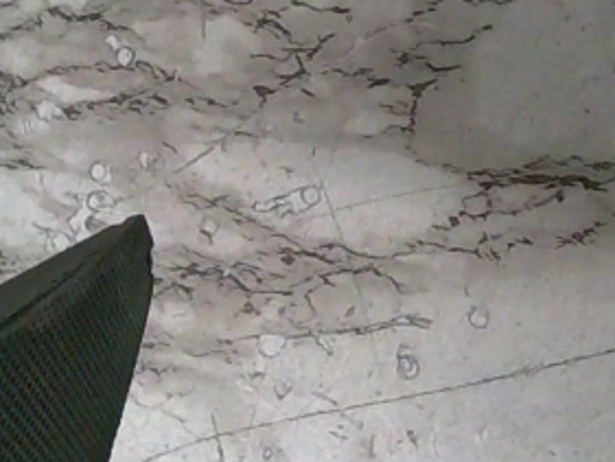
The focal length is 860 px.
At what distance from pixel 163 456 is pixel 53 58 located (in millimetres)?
113

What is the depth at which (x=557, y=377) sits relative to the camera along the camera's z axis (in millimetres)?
217

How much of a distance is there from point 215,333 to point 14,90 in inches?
3.48

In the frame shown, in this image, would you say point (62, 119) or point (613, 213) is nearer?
point (613, 213)

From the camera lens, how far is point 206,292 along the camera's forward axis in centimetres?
23.7

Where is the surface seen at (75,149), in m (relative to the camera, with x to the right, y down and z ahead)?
(-0.063, -0.023, 0.244)

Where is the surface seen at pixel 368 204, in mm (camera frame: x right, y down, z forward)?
(16, -7, 225)

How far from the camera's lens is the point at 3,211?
0.820 ft

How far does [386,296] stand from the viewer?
226mm

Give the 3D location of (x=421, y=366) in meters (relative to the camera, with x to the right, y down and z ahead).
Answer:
(0.030, 0.035, 0.225)

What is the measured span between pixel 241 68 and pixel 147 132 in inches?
1.23

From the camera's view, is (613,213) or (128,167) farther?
(128,167)

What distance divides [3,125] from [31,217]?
0.027 meters

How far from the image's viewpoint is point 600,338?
213mm

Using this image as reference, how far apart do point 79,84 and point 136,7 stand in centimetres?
2.6

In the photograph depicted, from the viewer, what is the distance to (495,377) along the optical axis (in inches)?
8.67

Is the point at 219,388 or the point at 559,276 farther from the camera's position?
the point at 219,388

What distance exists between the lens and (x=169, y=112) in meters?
0.237

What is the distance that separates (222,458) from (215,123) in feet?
0.292

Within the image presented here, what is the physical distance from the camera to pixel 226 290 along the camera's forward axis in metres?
0.236

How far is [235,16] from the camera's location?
0.231m
